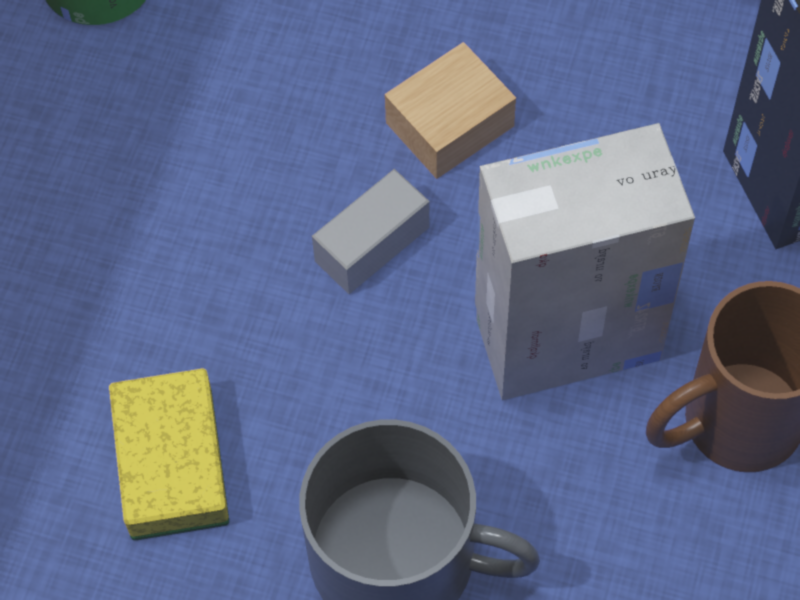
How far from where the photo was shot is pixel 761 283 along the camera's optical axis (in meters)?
1.056

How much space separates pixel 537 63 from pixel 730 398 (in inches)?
11.62

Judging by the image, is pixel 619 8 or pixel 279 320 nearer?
pixel 279 320

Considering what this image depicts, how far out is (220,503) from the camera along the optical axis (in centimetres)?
108.7

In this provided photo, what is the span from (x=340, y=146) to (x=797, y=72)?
0.982ft

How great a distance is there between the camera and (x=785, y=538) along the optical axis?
3.619 feet

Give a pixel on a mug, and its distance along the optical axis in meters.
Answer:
(730, 407), 1.055 meters

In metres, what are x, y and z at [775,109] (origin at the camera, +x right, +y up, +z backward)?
(0.209, 0.106, -1.104)

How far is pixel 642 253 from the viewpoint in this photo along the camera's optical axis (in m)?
1.017

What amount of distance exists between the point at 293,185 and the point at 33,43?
0.198 m

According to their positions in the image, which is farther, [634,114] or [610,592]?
[634,114]

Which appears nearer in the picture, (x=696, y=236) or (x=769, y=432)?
(x=769, y=432)

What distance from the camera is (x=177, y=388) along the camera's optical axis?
111.8 centimetres

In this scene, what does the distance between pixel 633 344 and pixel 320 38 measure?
297mm

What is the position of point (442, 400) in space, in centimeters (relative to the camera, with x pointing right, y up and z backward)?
(2.5, -5.8, -114.4)

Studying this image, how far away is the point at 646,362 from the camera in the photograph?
45.22 inches

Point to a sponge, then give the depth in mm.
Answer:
(168, 454), 1100 mm

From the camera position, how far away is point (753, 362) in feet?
3.747

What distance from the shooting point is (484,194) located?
102.0 cm
